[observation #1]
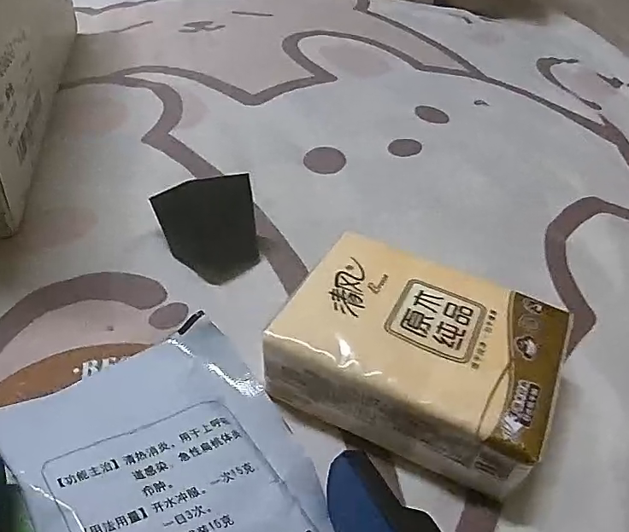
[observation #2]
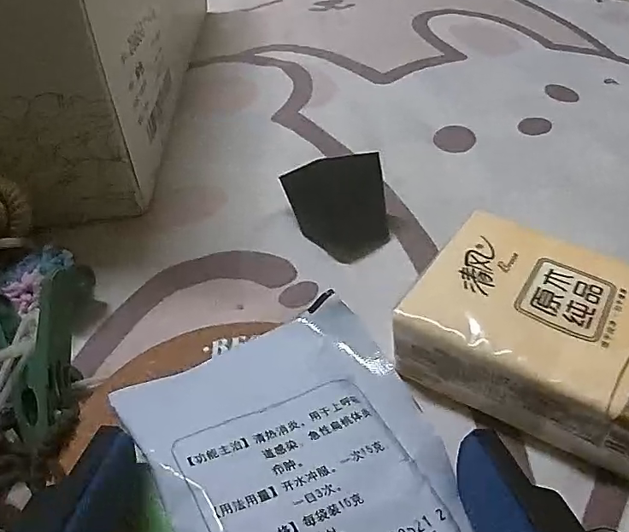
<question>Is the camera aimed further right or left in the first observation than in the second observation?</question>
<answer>Right</answer>
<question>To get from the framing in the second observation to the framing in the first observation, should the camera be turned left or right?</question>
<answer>Right</answer>
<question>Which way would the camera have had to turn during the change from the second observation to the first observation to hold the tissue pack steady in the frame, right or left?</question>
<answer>Left</answer>
